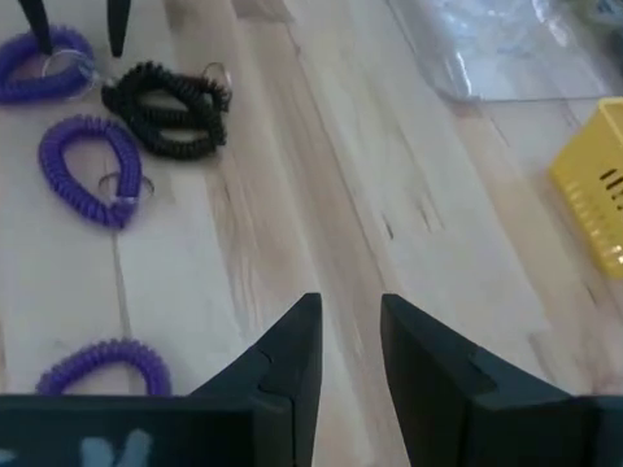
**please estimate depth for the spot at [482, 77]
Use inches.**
About 12.6 in.

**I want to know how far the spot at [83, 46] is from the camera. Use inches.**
I'd estimate 8.5 in.

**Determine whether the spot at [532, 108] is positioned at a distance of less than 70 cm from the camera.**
Yes

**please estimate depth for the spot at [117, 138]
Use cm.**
It's 19.8 cm away.

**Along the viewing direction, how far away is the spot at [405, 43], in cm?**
31.1 cm or so.

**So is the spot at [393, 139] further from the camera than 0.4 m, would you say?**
No

